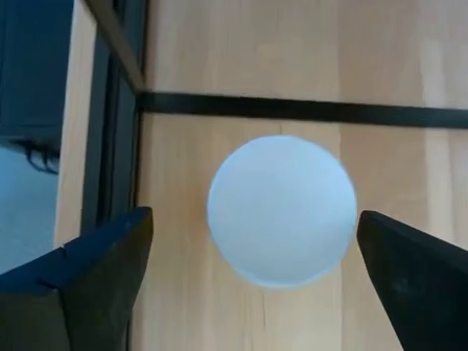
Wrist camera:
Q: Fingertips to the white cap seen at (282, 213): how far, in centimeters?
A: 1.1 centimeters.
